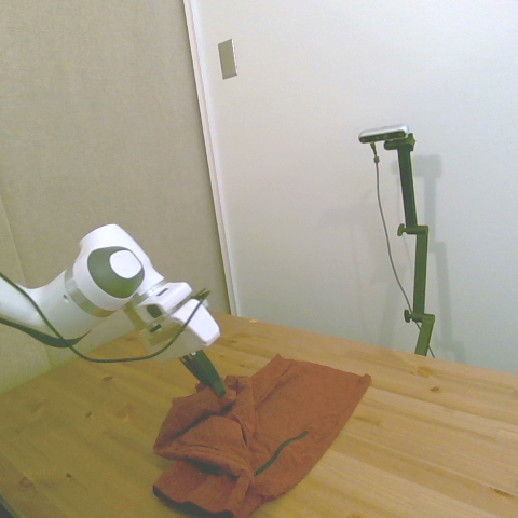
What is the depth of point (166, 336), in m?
0.728
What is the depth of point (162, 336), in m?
0.743
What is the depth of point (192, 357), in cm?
72.7
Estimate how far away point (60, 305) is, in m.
0.613
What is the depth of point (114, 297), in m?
0.610
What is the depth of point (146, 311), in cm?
68.5
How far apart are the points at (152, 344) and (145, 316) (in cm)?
11.0
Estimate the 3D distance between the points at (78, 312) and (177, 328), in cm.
15.7
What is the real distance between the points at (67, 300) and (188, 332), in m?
0.185
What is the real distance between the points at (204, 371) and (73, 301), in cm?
25.1
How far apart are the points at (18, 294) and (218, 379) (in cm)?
34.7
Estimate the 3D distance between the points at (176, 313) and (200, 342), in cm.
6.0
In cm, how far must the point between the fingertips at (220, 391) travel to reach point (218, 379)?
2.4
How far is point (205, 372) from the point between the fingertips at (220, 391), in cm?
5.0
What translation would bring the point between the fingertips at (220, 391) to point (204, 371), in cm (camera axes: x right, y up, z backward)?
-2.6, 4.0, 2.2
